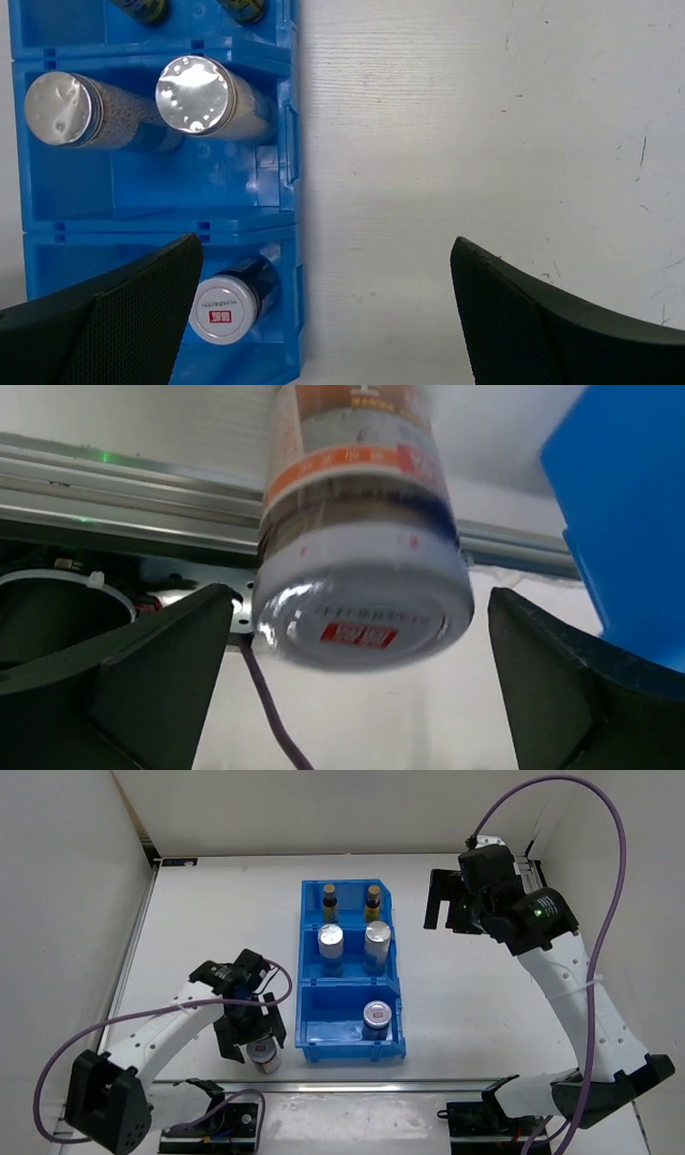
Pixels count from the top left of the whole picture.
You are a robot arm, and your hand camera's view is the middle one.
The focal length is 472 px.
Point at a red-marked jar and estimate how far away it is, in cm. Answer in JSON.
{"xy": [359, 550], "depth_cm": 11.0}
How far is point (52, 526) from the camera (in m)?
0.217
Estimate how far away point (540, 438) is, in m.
0.205
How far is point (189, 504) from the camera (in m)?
0.222
